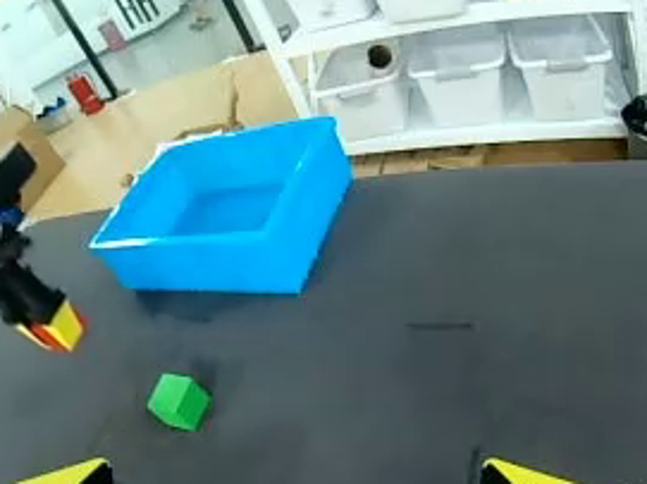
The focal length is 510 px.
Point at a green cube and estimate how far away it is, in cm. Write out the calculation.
Location: (175, 401)
Edge pixels: (153, 385), (203, 418)
Size in pixels = sqrt((203 - 153)^2 + (418 - 385)^2) = 60 px
Physical size: about 4.5 cm
Distance from the camera = focal length * physical size / size in pixels = 510 * 4.5 / 60 = 38.2 cm
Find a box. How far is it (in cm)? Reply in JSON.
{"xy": [223, 246], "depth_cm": 39.7}
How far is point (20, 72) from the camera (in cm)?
378.4
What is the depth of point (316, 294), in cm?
41.1
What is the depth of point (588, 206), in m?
0.360
